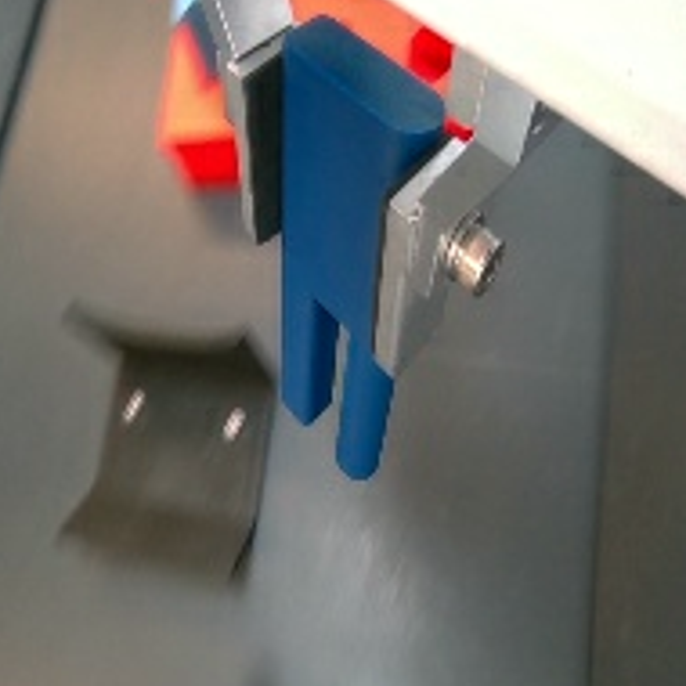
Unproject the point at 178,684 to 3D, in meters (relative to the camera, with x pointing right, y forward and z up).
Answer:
(-0.105, 0.346, -0.164)

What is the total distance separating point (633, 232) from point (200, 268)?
0.961 feet

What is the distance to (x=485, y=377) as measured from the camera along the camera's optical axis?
368 millimetres

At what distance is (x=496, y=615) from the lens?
0.330 meters

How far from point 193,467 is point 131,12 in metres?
0.322

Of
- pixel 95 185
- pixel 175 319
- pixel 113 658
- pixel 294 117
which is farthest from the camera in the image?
pixel 95 185

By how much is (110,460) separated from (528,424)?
28.2cm

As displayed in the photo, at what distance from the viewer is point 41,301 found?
17.17 inches

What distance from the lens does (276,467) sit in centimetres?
37.3

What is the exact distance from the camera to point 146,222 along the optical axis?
0.439 meters

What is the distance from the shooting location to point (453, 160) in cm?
10.8

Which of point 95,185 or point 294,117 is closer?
point 294,117

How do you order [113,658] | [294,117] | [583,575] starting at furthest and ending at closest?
[113,658] → [583,575] → [294,117]

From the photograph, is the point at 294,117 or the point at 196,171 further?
the point at 196,171

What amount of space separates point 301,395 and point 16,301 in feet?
1.182

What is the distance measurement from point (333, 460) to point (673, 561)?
192 mm

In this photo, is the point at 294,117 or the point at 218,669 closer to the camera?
the point at 294,117

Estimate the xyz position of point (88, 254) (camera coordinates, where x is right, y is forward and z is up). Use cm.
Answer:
(-20.3, 44.0, 5.3)

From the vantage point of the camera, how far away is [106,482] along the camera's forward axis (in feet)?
1.249

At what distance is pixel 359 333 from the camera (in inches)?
5.68

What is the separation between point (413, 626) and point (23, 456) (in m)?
0.297

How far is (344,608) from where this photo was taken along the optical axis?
13.52 inches

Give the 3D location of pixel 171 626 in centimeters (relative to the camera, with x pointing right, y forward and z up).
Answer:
(-11.2, 35.6, -13.9)
